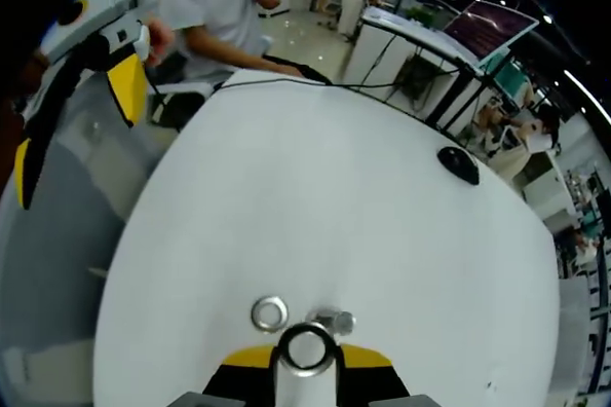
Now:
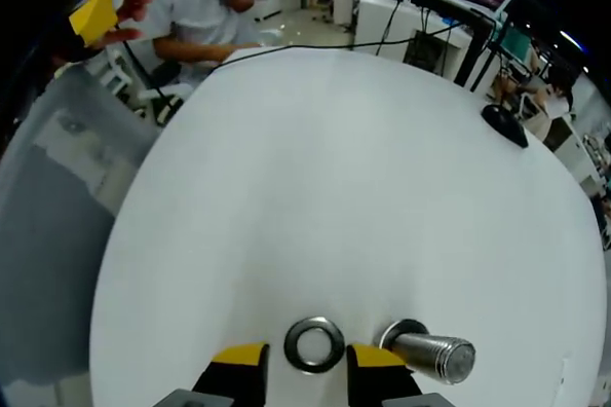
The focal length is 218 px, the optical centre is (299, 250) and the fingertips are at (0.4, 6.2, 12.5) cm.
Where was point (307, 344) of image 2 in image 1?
[264, 314]
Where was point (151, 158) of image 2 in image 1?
[162, 171]
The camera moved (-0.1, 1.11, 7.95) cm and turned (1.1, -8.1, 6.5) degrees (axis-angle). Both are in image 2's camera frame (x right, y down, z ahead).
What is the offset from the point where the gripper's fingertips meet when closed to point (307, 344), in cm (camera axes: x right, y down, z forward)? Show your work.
Match in image 1: (264, 314)
Lens distortion: too large to triangulate
Depth by eye ≈ 12.0 cm
Right of the camera ≈ 0.5 cm
Down from the camera ≈ 5.6 cm
Offset = (right, down, depth) - fingertips = (0.5, 5.6, 12.0) - (0.4, 6.2, 12.5) = (0.1, -0.6, -0.5) cm
Would the fingertips close on that exact spot? yes
